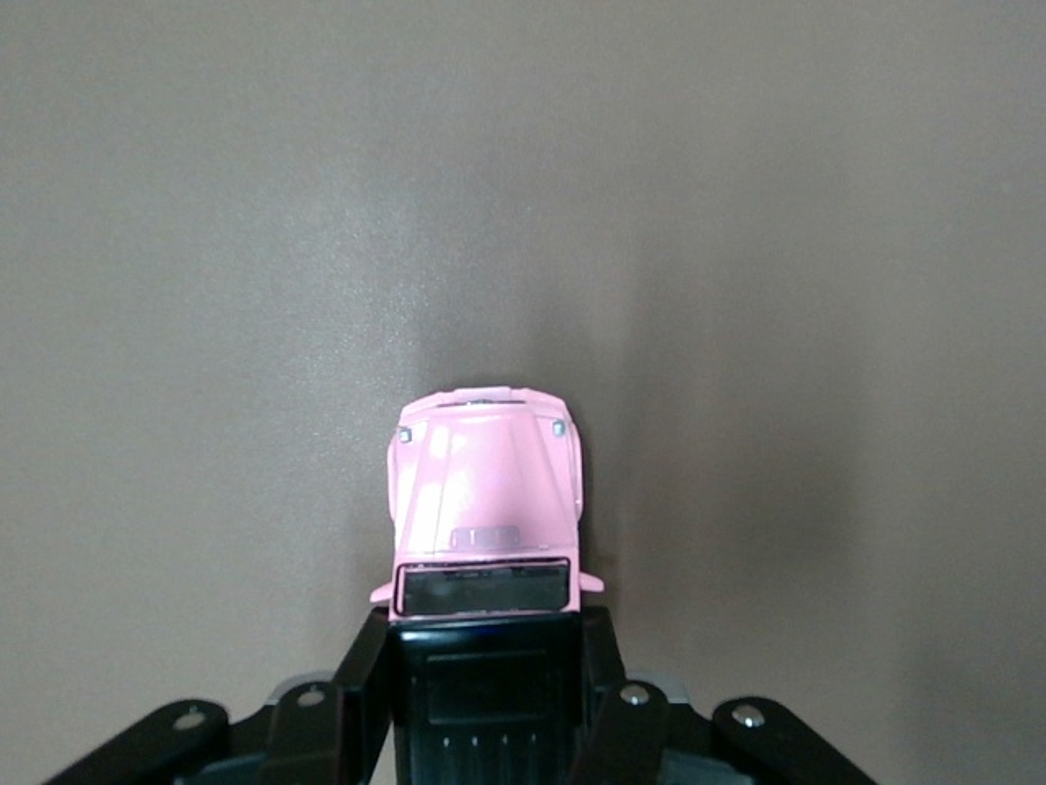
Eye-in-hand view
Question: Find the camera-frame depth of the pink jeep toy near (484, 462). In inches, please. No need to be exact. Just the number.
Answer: 6

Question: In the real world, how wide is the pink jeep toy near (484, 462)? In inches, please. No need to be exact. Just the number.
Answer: 2

